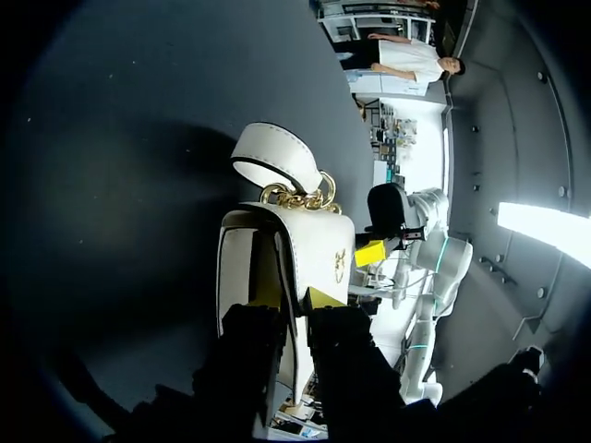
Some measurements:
How long would a straight line from the white strap near column 271, row 151 to the bag near column 319, row 245 be? (Unit: centimetres) No need to be exact. Write numbers in words.
Seven centimetres.
What's the distance from my viewpoint to the white strap near column 271, row 151? (Unit: centimetres) No need to be exact. Write numbers in words.
Nine centimetres.
Let me know the depth of the surface at column 188, row 161. (Unit: centimetres) No need to be exact. Write numbers in words.
Nine centimetres.
What is the depth value of the surface at column 382, row 98? (Unit: centimetres) No need to be exact. Write numbers in words.
Four hundred fifteen centimetres.
how far away is the bag near column 319, row 245 from the camera in this shot
(Unit: centimetres) No need to be exact. Write numbers in words.
Thirteen centimetres.
How far away from the viewer does the surface at column 315, row 111 sit? (Unit: centimetres) No need to be exact. Write numbers in words.
Twenty-three centimetres.
